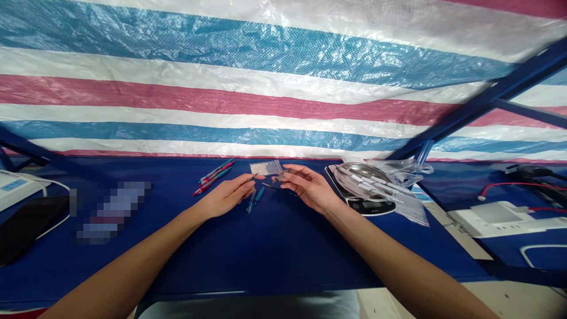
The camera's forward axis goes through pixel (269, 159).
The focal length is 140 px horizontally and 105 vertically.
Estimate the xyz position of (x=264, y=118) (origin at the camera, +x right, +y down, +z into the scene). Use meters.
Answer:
(-0.015, -0.150, 0.385)

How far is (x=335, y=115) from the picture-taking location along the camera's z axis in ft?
1.213

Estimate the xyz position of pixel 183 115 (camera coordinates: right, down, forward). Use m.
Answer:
(-0.232, -0.154, 0.370)

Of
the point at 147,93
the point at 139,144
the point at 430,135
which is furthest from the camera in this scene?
the point at 139,144

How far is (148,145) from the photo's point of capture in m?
0.448

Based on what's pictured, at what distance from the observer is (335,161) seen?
1.659ft

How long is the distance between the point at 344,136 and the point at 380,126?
9.2cm

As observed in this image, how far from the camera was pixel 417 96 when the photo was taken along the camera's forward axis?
1.045 feet

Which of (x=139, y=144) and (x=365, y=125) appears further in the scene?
(x=139, y=144)

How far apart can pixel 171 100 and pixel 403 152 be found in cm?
71.2

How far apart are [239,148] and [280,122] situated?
0.588ft

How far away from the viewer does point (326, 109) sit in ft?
1.088

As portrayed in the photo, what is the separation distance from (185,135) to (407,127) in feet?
2.121

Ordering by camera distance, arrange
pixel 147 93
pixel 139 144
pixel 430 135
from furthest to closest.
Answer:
pixel 139 144
pixel 430 135
pixel 147 93

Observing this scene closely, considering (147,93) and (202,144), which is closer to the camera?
(147,93)

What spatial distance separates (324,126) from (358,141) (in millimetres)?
126

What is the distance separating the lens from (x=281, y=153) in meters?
0.497

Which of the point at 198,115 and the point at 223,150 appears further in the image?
the point at 223,150

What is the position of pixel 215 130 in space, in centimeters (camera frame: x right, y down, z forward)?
(-16.6, -11.6, 41.9)

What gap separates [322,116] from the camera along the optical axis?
36.6 cm

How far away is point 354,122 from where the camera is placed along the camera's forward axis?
39.3 centimetres

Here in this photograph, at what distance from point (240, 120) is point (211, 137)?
0.433 feet

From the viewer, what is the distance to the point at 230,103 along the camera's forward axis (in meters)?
0.333
